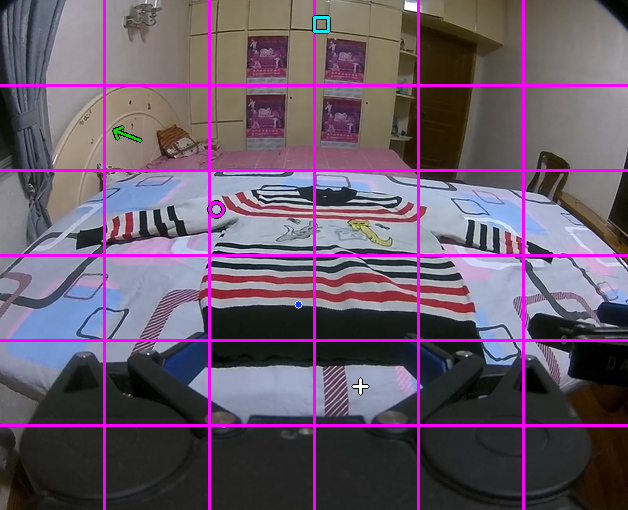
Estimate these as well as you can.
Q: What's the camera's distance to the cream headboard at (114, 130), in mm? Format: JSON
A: {"answer_mm": 1228}
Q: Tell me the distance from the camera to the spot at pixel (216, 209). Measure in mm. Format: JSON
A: {"answer_mm": 608}
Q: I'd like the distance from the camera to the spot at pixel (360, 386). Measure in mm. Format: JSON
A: {"answer_mm": 288}
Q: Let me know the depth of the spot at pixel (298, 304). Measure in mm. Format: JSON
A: {"answer_mm": 387}
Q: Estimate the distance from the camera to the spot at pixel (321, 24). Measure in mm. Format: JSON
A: {"answer_mm": 1993}
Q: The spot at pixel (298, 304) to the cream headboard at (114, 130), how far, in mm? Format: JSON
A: {"answer_mm": 1586}
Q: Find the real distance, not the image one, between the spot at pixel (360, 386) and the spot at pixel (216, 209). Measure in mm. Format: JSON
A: {"answer_mm": 480}
